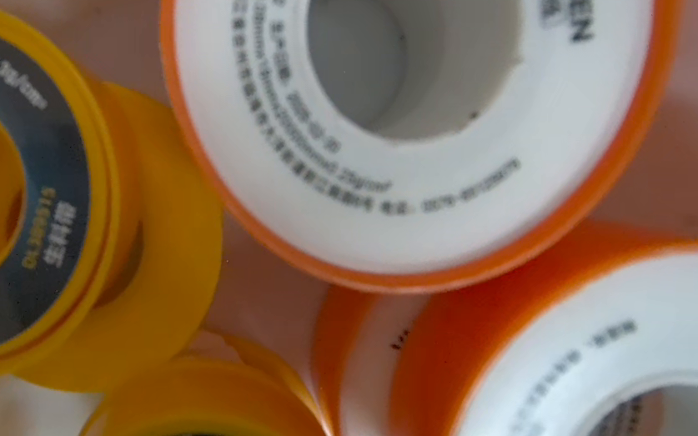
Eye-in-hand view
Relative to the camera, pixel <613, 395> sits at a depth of 0.099 m.
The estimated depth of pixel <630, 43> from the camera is 0.094 m.
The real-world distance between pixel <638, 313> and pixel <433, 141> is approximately 0.038 m.
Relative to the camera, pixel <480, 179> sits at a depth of 0.090 m.
